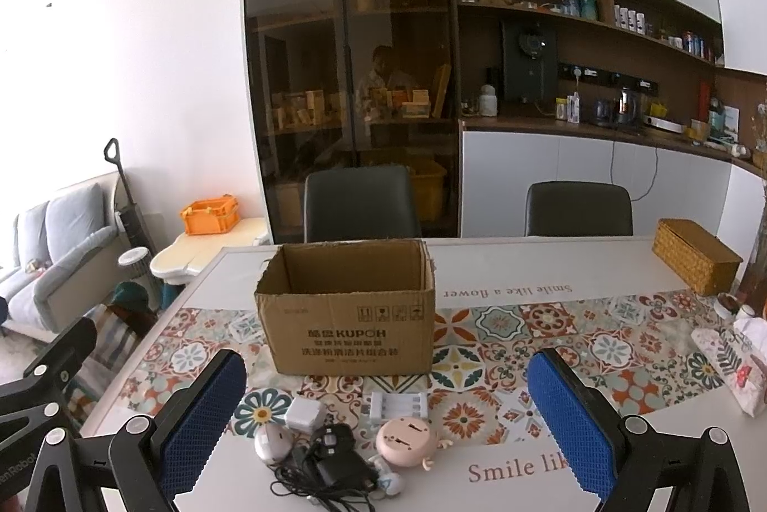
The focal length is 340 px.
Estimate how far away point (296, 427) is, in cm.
38.3
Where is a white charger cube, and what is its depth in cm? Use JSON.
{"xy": [305, 415], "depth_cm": 38.8}
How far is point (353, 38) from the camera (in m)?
1.140
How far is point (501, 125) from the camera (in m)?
1.158
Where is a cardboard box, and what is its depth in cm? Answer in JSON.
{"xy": [339, 309], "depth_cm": 41.7}
